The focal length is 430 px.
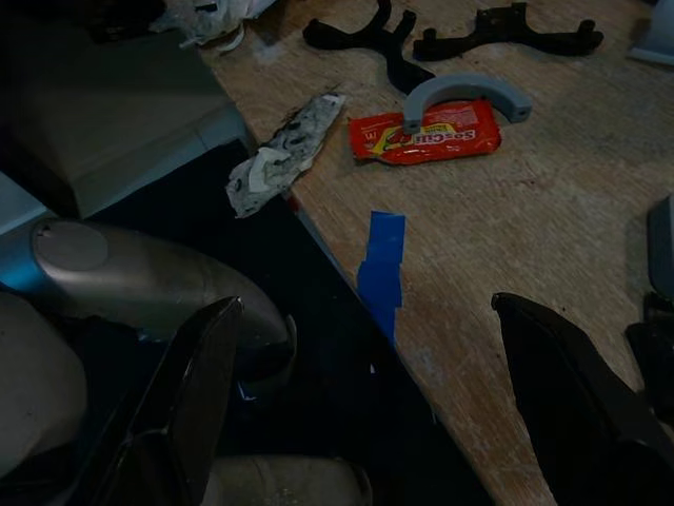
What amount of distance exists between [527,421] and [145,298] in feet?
1.193

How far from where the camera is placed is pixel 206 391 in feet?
0.268

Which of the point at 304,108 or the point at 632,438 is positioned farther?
the point at 304,108

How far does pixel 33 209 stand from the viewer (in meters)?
1.239

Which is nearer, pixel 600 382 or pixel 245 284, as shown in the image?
pixel 600 382

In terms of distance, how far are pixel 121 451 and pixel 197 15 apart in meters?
0.332

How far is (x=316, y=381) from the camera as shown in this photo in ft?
2.967

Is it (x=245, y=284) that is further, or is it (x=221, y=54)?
(x=245, y=284)

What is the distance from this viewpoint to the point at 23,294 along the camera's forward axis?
1.056 feet

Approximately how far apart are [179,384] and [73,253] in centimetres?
33.2

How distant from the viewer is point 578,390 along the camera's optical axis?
2.79 inches

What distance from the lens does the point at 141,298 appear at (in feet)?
1.246

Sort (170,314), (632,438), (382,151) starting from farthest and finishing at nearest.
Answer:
(170,314)
(382,151)
(632,438)

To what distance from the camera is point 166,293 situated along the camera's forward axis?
396 mm

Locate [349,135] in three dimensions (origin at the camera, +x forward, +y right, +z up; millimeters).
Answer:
(253, 7, 66)

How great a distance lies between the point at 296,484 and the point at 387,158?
1.116ft

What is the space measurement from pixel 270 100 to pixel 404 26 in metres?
0.109

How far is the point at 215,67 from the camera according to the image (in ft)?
0.997

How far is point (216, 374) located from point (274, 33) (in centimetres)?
29.8

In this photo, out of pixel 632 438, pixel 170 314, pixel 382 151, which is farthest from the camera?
pixel 170 314

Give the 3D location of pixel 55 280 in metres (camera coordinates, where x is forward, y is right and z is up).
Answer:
(0.329, -0.219, -0.026)

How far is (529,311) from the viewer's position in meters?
0.092

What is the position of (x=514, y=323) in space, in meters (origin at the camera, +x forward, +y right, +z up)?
(0.097, 0.040, -0.017)
